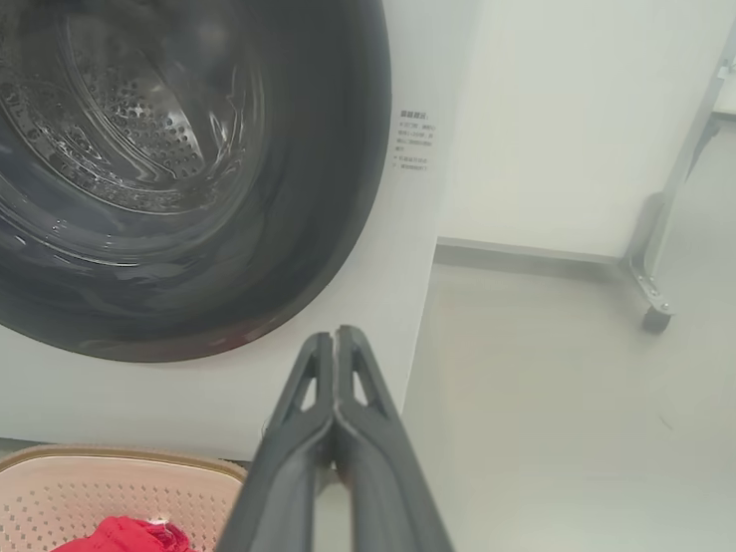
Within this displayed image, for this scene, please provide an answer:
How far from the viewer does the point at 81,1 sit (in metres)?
0.368

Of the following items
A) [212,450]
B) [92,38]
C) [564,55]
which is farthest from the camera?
[564,55]

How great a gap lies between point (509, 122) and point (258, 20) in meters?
0.763

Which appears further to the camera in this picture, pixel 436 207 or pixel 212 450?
pixel 212 450

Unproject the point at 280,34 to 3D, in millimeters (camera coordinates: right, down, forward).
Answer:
(-62, -169, 347)

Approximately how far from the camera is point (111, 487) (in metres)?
0.505

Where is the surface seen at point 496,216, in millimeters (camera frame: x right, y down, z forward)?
(284, -131, 1128)

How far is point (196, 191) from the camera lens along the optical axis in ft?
1.494

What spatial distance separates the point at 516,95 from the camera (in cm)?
98.3

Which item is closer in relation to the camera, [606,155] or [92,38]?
[92,38]

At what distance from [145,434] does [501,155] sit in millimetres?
846

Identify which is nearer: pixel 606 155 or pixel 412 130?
pixel 412 130

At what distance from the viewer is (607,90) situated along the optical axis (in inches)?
38.42

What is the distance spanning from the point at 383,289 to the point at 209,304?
0.553ft

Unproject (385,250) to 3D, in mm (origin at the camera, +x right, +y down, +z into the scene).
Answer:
(16, -23, 454)

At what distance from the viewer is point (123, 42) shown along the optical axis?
0.394 m

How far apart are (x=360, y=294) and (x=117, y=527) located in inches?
14.41

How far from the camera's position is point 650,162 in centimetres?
105.4

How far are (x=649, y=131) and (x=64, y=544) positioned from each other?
1184 millimetres

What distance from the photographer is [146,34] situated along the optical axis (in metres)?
0.390

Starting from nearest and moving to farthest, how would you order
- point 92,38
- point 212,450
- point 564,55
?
point 92,38, point 212,450, point 564,55

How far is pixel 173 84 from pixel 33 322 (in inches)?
10.86

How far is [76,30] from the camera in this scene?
0.385 meters
